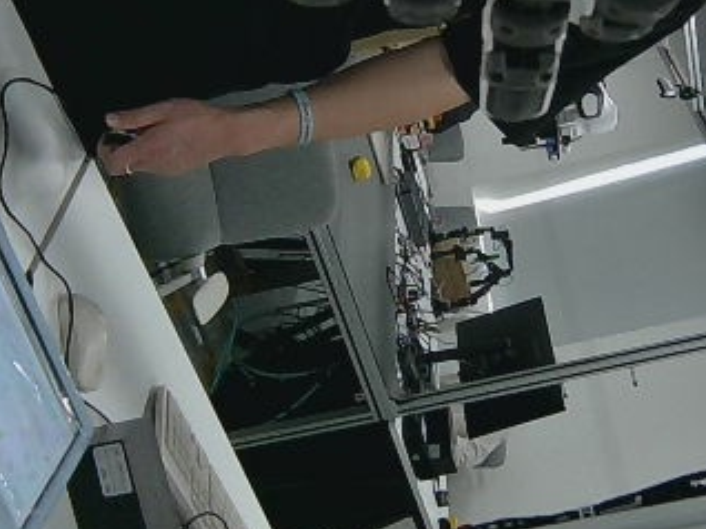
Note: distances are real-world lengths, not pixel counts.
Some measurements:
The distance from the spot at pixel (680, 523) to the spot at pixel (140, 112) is 29.7 in.
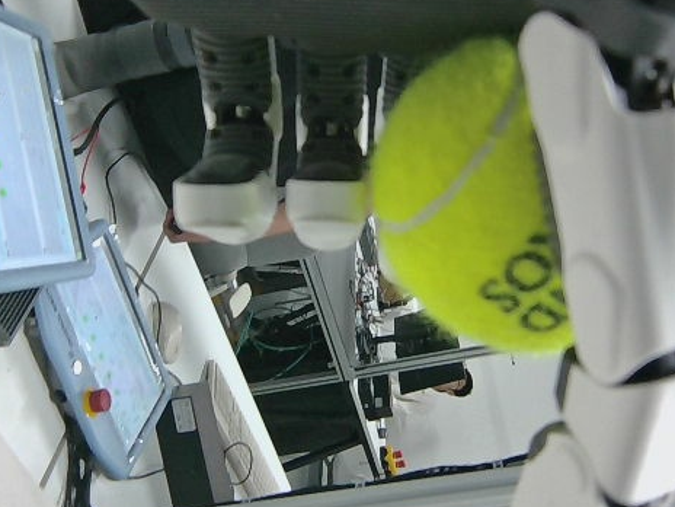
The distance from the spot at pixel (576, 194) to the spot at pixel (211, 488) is 42.1 in.
